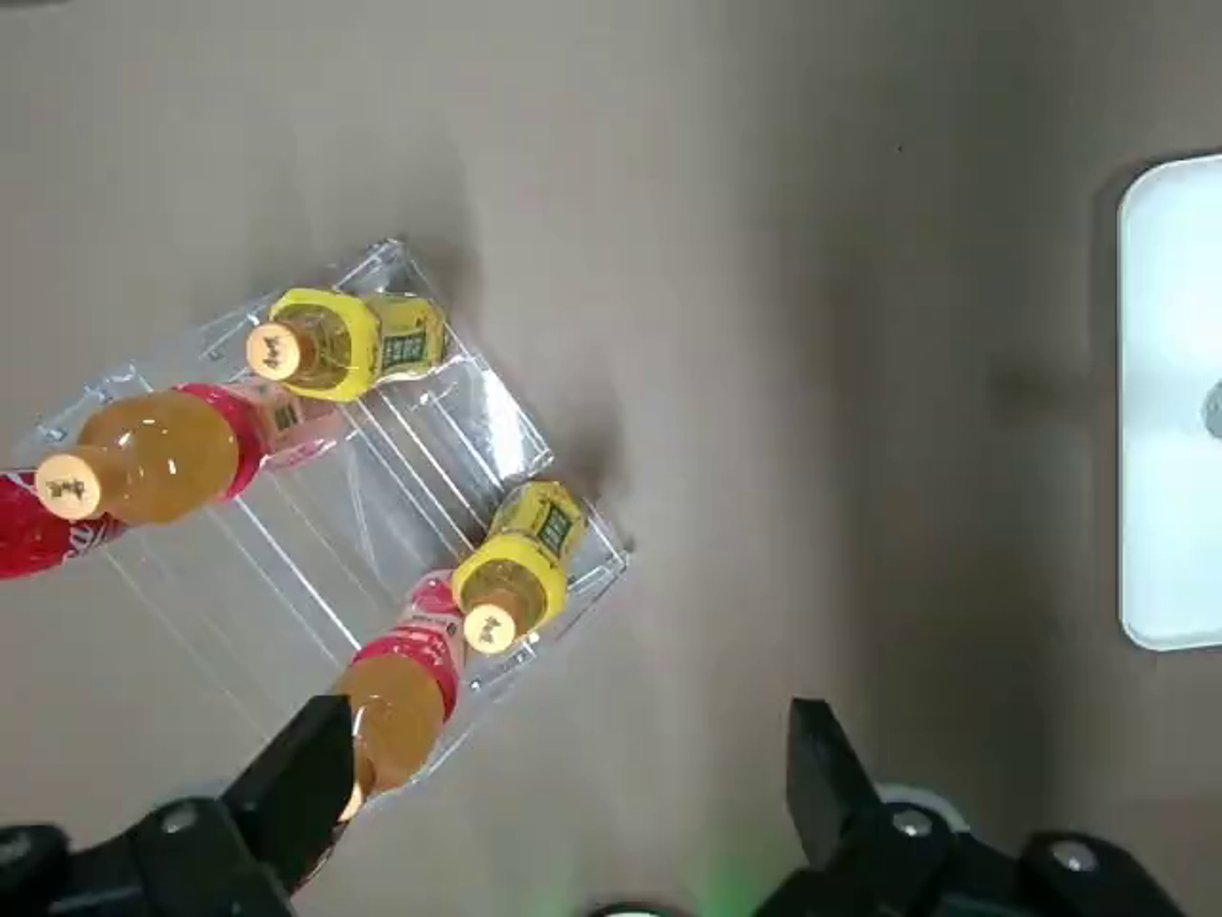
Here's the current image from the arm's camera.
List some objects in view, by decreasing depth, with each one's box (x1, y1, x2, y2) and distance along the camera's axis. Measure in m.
1. clear plastic tray: [15, 239, 628, 779]; 0.638 m
2. white tray: [1119, 157, 1222, 651]; 0.533 m
3. yellow bottle: [453, 481, 586, 653]; 0.425 m
4. yellow bottle: [246, 288, 445, 401]; 0.394 m
5. orange juice bottle: [332, 573, 464, 821]; 0.392 m
6. yellow bottle: [36, 390, 239, 523]; 0.341 m
7. red soda can: [0, 468, 126, 579]; 0.340 m

